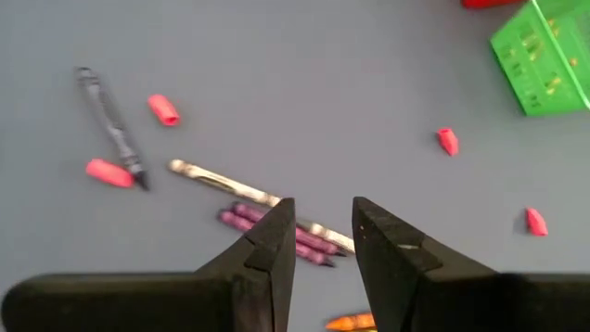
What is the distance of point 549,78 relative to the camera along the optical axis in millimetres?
265

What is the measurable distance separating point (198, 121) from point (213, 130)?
0.041 ft

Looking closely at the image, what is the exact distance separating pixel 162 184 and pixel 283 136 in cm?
9.2

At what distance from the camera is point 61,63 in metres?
0.203

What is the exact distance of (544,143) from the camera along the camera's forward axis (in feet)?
0.999

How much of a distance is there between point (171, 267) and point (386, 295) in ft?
0.524

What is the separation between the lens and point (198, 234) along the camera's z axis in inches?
7.99

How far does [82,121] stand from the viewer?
199 mm

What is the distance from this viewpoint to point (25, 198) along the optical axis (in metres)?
0.182

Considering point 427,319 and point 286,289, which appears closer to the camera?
point 427,319

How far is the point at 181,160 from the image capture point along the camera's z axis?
206 millimetres

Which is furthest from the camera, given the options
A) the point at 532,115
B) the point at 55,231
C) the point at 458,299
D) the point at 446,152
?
the point at 532,115

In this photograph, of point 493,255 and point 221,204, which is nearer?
point 221,204

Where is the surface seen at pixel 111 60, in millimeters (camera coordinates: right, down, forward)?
(-129, -74, 212)

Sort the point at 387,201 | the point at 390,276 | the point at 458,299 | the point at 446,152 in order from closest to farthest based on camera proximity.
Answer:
1. the point at 458,299
2. the point at 390,276
3. the point at 387,201
4. the point at 446,152

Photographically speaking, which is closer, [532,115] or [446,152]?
[446,152]

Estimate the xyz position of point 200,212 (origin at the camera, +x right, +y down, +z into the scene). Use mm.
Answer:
(-64, 32, 206)

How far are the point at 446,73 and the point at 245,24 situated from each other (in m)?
0.193

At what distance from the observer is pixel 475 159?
27.7cm

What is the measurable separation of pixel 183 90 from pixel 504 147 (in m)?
0.294

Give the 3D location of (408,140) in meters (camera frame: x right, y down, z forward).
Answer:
(0.099, -0.022, 0.262)

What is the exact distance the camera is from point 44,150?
7.46 inches

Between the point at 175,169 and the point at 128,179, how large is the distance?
0.030 metres
